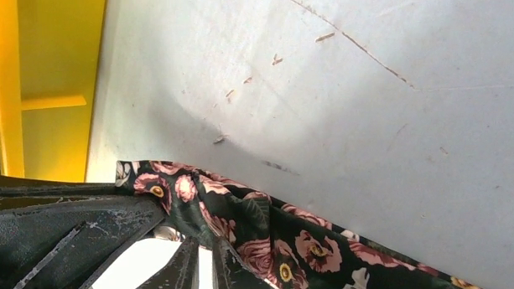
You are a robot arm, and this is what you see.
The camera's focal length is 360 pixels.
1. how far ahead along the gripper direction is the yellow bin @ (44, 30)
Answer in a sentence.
The gripper's remaining advance to be level with the yellow bin @ (44, 30) is 101 millimeters.
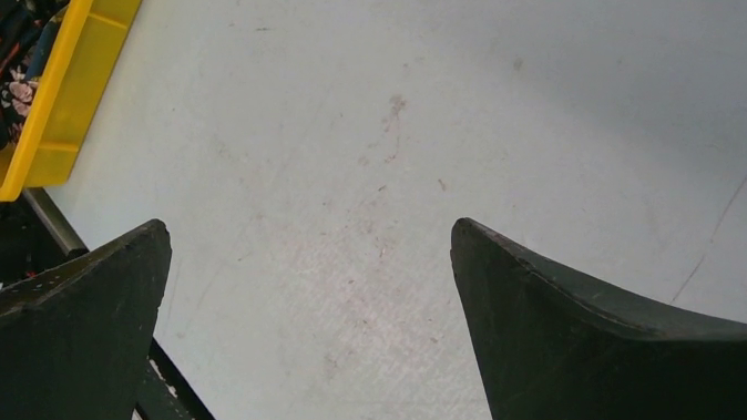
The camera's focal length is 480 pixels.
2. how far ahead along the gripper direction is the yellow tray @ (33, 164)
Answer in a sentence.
The gripper's remaining advance to be level with the yellow tray @ (33, 164) is 193 millimeters.
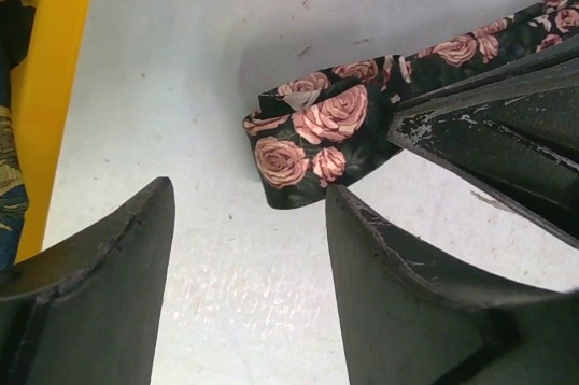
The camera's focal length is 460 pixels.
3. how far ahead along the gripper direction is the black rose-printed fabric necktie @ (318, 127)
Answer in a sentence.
The gripper's remaining advance to be level with the black rose-printed fabric necktie @ (318, 127) is 33 millimeters.
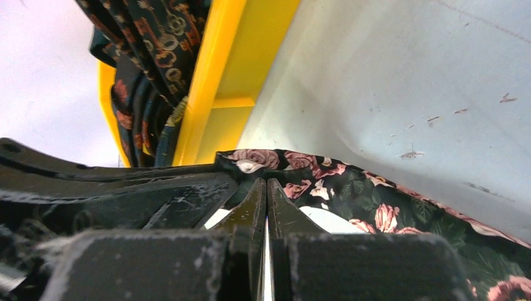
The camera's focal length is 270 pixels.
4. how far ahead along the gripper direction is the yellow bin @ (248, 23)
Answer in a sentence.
The gripper's remaining advance to be level with the yellow bin @ (248, 23) is 69 millimeters.
